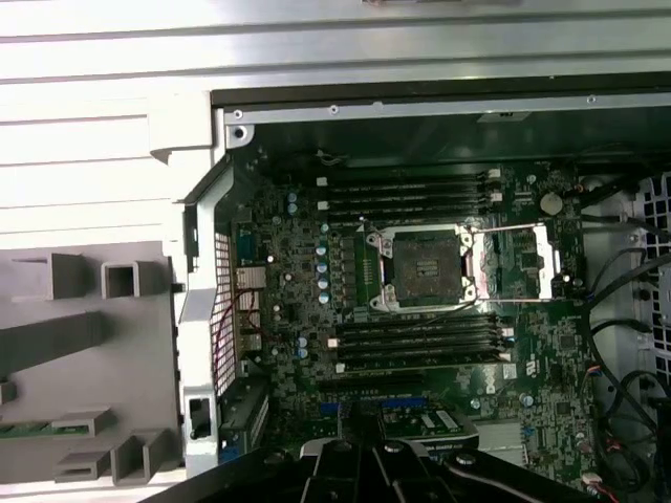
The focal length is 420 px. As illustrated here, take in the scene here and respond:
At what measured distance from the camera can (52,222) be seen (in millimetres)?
377

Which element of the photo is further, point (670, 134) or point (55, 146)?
point (55, 146)

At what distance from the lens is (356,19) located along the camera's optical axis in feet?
1.264

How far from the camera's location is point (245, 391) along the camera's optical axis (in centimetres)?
31.9

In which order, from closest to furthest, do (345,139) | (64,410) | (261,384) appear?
(345,139) < (261,384) < (64,410)

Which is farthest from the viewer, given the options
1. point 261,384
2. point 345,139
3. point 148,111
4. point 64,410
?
point 64,410

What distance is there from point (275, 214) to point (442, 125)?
16.9cm

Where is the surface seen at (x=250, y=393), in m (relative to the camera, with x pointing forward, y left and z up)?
(0.316, 0.064, -0.104)

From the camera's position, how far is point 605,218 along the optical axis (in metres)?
0.383

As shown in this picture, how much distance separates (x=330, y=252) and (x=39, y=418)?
0.982ft

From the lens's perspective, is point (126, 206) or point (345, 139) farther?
point (126, 206)

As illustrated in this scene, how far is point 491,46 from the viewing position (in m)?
0.385

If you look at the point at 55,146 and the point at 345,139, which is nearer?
the point at 345,139

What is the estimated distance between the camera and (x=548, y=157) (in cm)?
36.8

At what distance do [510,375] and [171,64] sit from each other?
41.7 cm

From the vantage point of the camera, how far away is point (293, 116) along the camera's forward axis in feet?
0.704

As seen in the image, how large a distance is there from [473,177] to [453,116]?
148 mm

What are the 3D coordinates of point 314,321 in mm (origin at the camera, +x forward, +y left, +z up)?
(360, 17, -55)

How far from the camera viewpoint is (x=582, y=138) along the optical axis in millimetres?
302

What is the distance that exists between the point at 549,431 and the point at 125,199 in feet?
1.423

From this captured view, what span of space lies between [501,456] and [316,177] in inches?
11.40

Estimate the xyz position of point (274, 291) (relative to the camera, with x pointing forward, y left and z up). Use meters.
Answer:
(0.361, 0.052, -0.030)

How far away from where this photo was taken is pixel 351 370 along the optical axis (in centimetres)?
35.8
